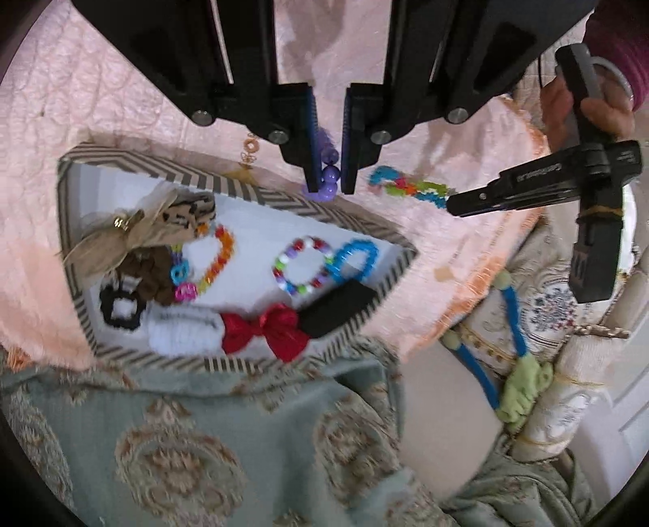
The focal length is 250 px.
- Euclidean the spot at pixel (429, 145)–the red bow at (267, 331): 26.5 cm
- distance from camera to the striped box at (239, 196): 14.1 cm
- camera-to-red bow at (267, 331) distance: 26.3 cm
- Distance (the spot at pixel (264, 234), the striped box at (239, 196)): 7.3 cm
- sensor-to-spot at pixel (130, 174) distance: 12.6 cm
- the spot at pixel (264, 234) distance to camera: 21.1 cm
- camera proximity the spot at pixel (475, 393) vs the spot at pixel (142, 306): The spot at pixel (142, 306)
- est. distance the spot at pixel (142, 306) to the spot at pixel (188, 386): 16.9 cm
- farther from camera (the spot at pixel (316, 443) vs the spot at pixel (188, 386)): The spot at pixel (316, 443)
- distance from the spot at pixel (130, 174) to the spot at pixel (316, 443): 43.6 cm
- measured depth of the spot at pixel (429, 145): 22.3 cm
